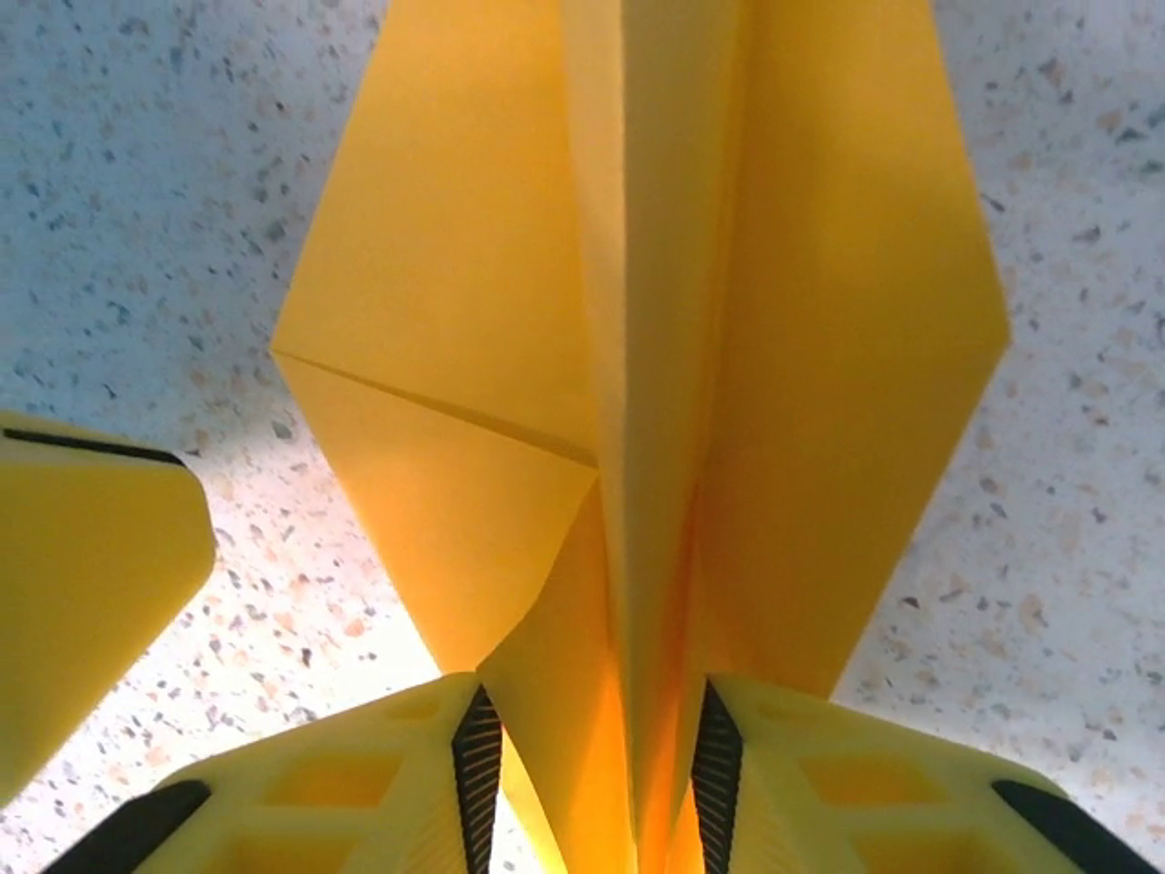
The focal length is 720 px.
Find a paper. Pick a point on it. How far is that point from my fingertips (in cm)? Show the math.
Where the fingertips would meet: at (595, 709), depth: about 9.3 cm
Paper: at (738, 401), depth: about 9.9 cm
Ahead = object depth - fingertip depth = 9.9 - 9.3 = 0.6 cm
Right of the fingertips: about 2.0 cm
Down from the fingertips: about -4.1 cm
Total distance = sqrt(ahead^2 + right^2 + down^2) = sqrt(0.6^2 + 2.0^2 + (-4.1)^2) = 4.6 cm
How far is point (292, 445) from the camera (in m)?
0.128
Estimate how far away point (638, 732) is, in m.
0.090
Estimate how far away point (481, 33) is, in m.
0.097
